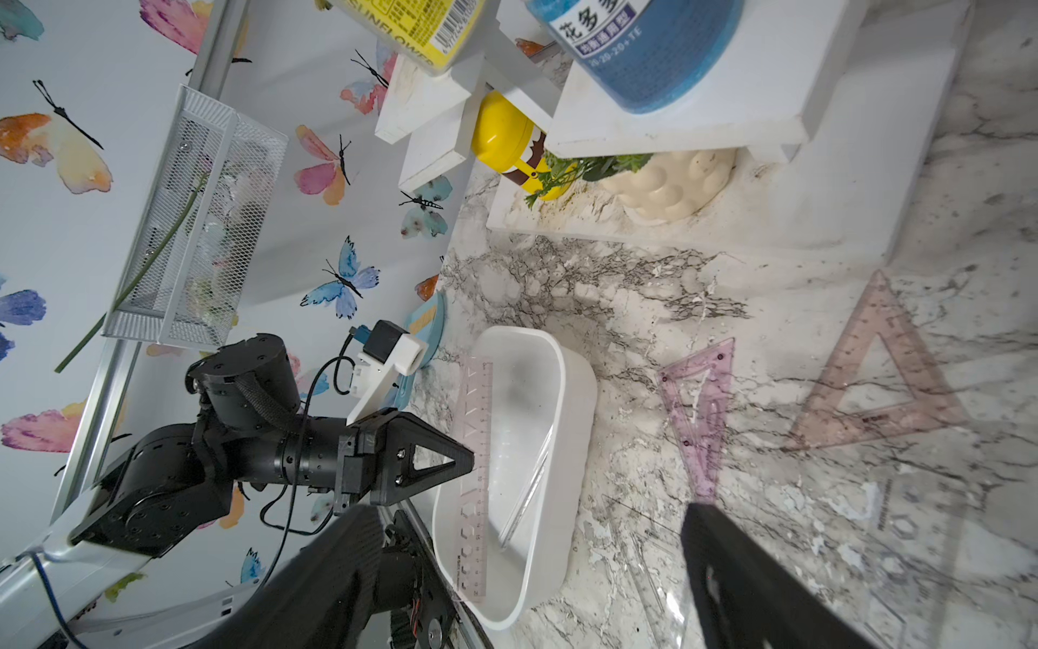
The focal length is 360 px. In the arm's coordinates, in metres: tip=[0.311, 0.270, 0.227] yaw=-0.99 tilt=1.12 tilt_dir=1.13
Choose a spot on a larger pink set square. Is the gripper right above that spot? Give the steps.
Larger pink set square: at (876, 430)
Where the gripper would land: (778, 509)
Error right in the image ≈ 0.059 m
Error up in the image ≈ 0.040 m
Image right, in the arm's axes = (cos(yaw), sin(yaw)) = (cos(-0.99), sin(-0.99)) = (0.549, -0.836)
Image up, in the arm's axes = (-sin(yaw), cos(yaw)) = (0.836, 0.549)
Move = error right * image right + error up * image up = 0.059 * (0.549, -0.836) + 0.040 * (0.836, 0.549) = (0.066, -0.027) m
New position = tip + move = (0.311, 0.270) + (0.066, -0.027) = (0.377, 0.243) m
Distance to move = sqrt(0.066^2 + (-0.027)^2) = 0.071 m
Lined up (within 0.02 m)? 0.071 >= 0.02, so no
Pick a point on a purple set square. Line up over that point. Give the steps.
Purple set square: at (722, 388)
Where the gripper would land: (778, 509)
Error right in the image ≈ -0.018 m
Error up in the image ≈ 0.076 m
Image right, in the arm's axes = (cos(yaw), sin(yaw)) = (cos(-0.99), sin(-0.99)) = (0.549, -0.836)
Image up, in the arm's axes = (-sin(yaw), cos(yaw)) = (0.836, 0.549)
Move = error right * image right + error up * image up = -0.018 * (0.549, -0.836) + 0.076 * (0.836, 0.549) = (0.054, 0.057) m
New position = tip + move = (0.311, 0.270) + (0.054, 0.057) = (0.365, 0.327) m
Distance to move = sqrt(0.054^2 + 0.057^2) = 0.079 m
Already lined up (within 0.02 m)? 0.079 >= 0.02, so no
